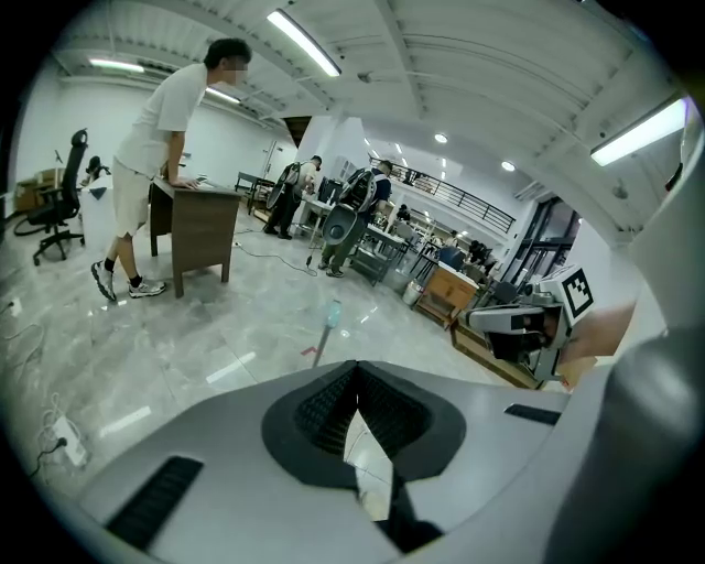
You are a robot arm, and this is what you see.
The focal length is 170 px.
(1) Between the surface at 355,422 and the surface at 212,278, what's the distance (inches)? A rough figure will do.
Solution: 59in
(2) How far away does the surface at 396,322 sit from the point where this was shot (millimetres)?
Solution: 1805mm
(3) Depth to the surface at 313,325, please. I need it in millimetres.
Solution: 1257mm
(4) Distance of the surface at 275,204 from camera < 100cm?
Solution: no
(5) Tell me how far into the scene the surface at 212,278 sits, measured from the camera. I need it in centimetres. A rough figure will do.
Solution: 116cm
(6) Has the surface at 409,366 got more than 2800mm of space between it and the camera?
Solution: no
